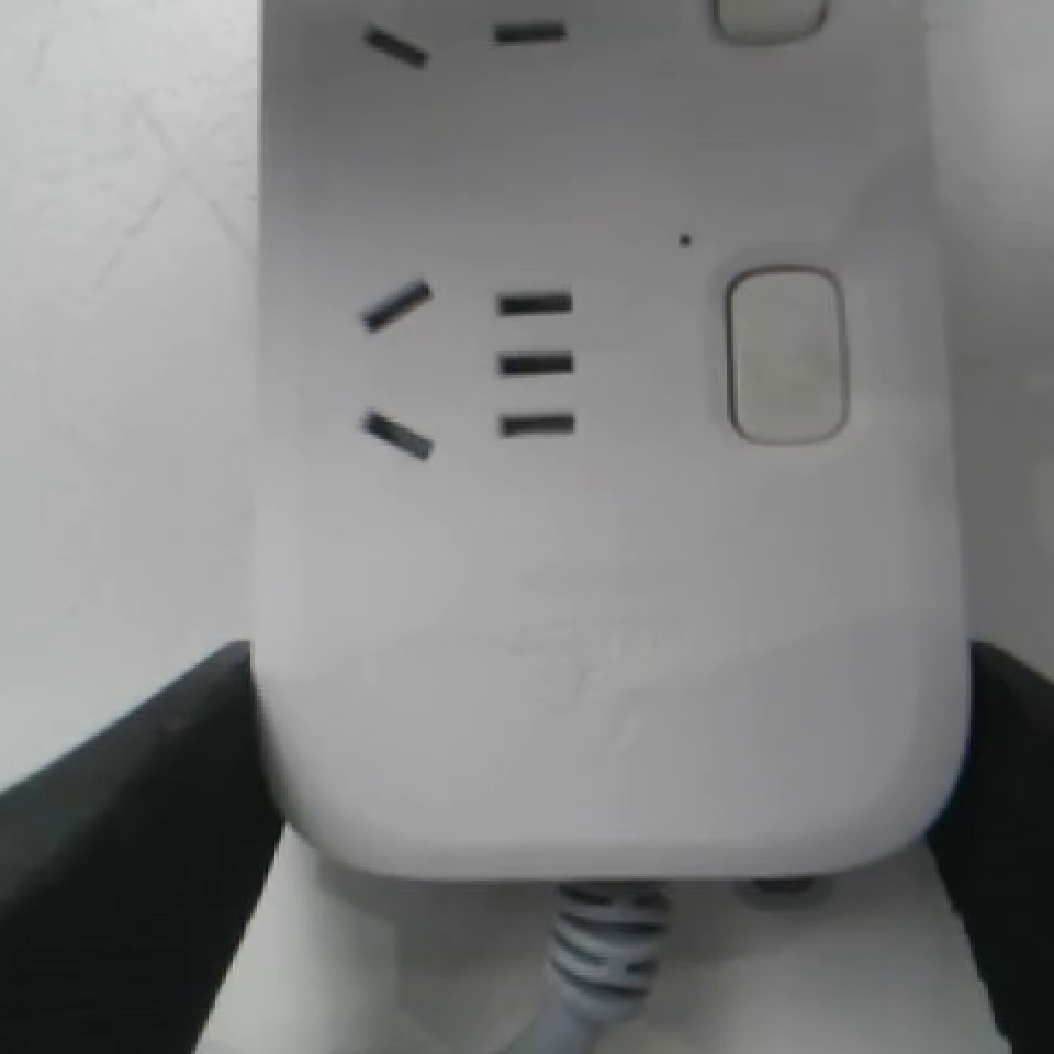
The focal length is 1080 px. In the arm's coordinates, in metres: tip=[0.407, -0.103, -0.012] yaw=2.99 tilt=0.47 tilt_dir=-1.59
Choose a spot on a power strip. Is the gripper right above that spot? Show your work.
Power strip: pixel (609, 550)
Spot straight below the gripper: (619, 766)
Error right in the picture ≈ -0.001 m
Error up in the picture ≈ 0.023 m
Picture right, in the arm's axes = (cos(yaw), sin(yaw)) = (cos(2.99), sin(2.99)) = (-0.989, 0.151)
Picture up, in the arm's axes = (-sin(yaw), cos(yaw)) = (-0.151, -0.989)
Move = error right × picture right + error up × picture up = -0.001 × (-0.989, 0.151) + 0.023 × (-0.151, -0.989) = (-0.002, -0.023) m
Target = tip + move = (0.407, -0.103) + (-0.002, -0.023) = (0.405, -0.126) m
Length of the move = √((-0.002)² + (-0.023)²) = 0.023 m
Lined up (within 0.02 m)? 0.023 ≥ 0.02, so no
